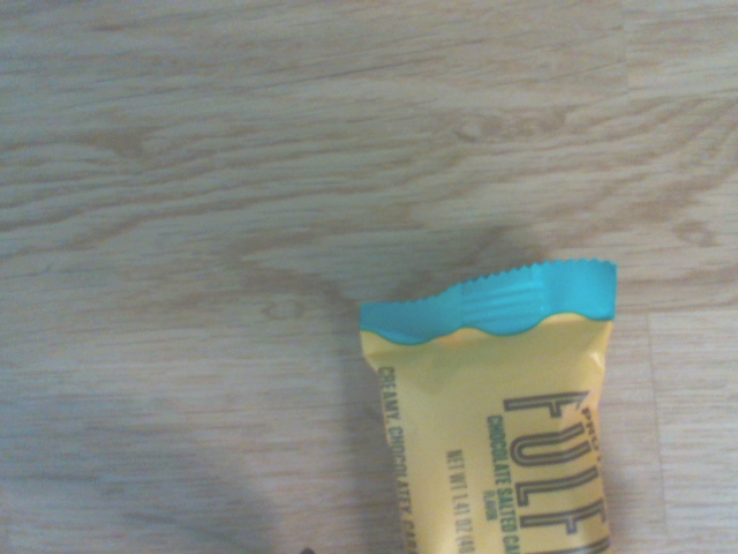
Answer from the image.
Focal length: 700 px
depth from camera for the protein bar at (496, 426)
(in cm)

Approx. 14.3cm

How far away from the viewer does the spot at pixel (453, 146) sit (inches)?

Approx. 6.5in

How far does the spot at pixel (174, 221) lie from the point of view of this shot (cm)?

Approx. 16.0cm

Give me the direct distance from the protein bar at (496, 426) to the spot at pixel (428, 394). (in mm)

Approx. 15mm

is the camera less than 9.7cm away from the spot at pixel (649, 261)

No

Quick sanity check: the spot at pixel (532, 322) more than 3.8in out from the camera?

Yes

